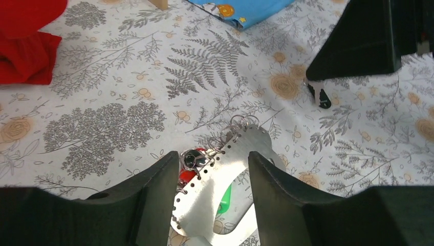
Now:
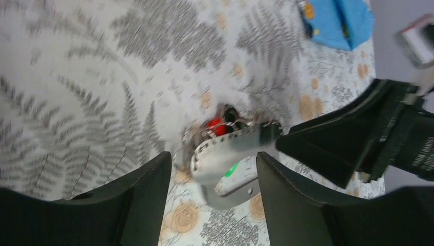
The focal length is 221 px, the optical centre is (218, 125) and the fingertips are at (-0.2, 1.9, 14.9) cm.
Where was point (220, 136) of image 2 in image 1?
[188, 183]
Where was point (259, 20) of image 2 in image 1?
[180, 61]
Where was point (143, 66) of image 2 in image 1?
[99, 176]
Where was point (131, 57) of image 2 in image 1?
[86, 177]
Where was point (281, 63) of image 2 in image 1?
[226, 73]
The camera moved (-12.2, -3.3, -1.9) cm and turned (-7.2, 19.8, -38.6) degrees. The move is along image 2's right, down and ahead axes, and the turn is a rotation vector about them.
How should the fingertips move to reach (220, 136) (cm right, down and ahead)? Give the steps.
In image 1: (188, 183)
Lens distortion: small
Without the rotation = (188, 183) rotated by (7.2, -19.8, 38.6) degrees = (85, 100)
Disparity in x = 85 − 220 = -135 px
Pixels from centre = 85 − 218 = -133 px
Depth = (focal length × move right − pixels from centre × move ahead) / disparity = (221 × (-12.2) − (-133) × (-1.9)) / (-135) = (-2696.2 − 252.7) / (-135) = -2948.9 / (-135) = 21.8 cm
Right of the camera = (x − centre x) × depth / focal length = (220 − 218) × 21.8 / 221 = 0.2 cm
Down from the camera = (y − centre y) × depth / focal length = (136 − 125) × 21.8 / 221 = 1.1 cm
Offset = (right, down, depth) − fingertips = (0.2, 1.1, 21.8) − (-0.2, 1.9, 14.9) = (0.4, -0.8, 6.9) cm
Between the fingers? no
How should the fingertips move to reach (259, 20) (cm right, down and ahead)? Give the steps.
In image 1: (180, 61)
Lens distortion: small
Without the rotation = (180, 61) rotated by (7.2, -19.8, 38.6) degrees = (164, -14)
Disparity in x = 164 − 259 = -95 px
Pixels from centre = 164 − 218 = -54 px
Depth = (focal length × move right − pixels from centre × move ahead) / disparity = (221 × (-12.2) − (-54) × (-1.9)) / (-95) = (-2696.2 − 102.6) / (-95) = -2798.8 / (-95) = 29.5 cm
Right of the camera = (x − centre x) × depth / focal length = (259 − 218) × 29.5 / 221 = 5.5 cm
Down from the camera = (y − centre y) × depth / focal length = (20 − 125) × 29.5 / 221 = -14.0 cm
Offset = (right, down, depth) − fingertips = (5.5, -14.0, 29.5) − (-0.2, 1.9, 14.9) = (5.7, -15.9, 14.6) cm
Between the fingers? no
